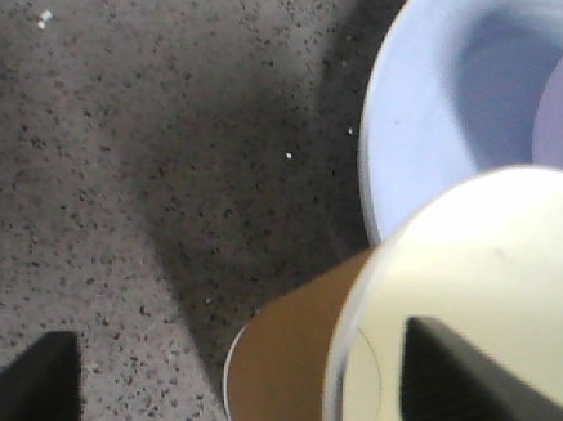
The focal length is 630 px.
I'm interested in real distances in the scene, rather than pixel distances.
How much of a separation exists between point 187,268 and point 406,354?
13.3 cm

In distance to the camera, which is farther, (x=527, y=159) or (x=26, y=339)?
(x=527, y=159)

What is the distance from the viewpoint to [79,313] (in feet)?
0.70

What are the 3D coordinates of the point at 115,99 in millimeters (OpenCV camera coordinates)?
(-62, -42, 234)

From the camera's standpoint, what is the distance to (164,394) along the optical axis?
0.22 metres

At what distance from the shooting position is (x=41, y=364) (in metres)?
0.10

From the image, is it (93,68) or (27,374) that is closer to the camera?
(27,374)

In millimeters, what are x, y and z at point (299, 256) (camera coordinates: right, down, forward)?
(7, 18, 244)

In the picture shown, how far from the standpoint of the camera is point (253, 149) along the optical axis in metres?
0.25

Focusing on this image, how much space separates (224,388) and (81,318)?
0.06m

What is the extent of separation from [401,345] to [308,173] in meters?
0.15

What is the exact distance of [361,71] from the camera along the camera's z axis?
270 mm

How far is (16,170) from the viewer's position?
218mm

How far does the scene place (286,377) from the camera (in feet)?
0.44

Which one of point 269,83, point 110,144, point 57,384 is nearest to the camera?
point 57,384

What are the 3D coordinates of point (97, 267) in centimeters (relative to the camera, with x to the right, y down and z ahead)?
(-6.5, 2.0, 22.0)

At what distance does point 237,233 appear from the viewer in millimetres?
238

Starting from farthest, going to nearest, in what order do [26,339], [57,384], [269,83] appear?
1. [269,83]
2. [26,339]
3. [57,384]

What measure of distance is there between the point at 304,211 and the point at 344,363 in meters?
0.14

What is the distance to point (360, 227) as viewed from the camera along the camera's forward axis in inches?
10.00

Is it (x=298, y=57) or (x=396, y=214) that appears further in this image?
(x=298, y=57)

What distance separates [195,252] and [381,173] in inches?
2.96

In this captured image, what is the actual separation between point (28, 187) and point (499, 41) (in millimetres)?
201
